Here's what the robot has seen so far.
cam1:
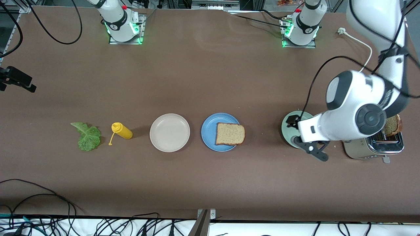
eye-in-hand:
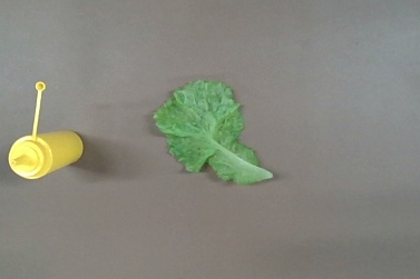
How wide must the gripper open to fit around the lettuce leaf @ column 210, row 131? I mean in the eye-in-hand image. 4.1 inches.
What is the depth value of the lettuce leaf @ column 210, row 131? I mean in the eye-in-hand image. 22.7 inches.
